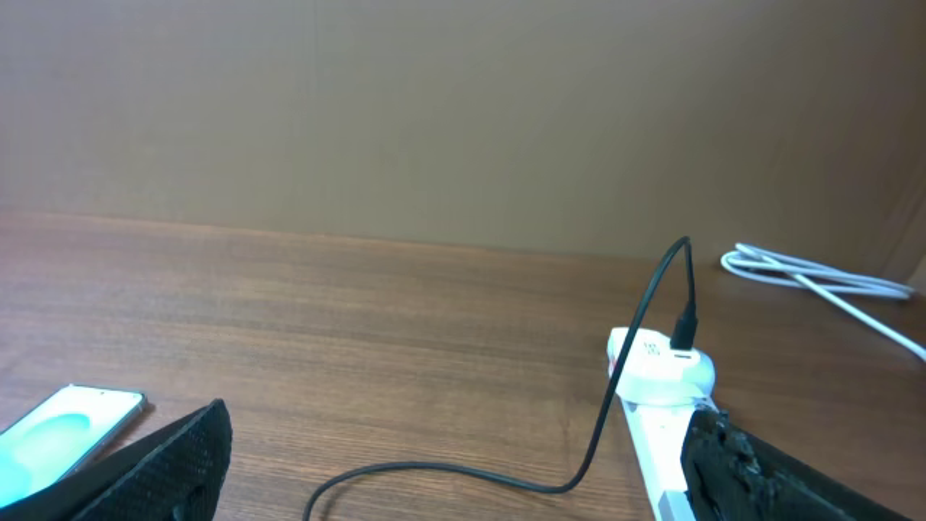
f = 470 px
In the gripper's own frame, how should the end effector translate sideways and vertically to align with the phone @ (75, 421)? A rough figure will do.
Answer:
Left by 26cm, then down by 16cm.
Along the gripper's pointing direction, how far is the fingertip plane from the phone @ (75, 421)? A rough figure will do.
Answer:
Around 17cm.
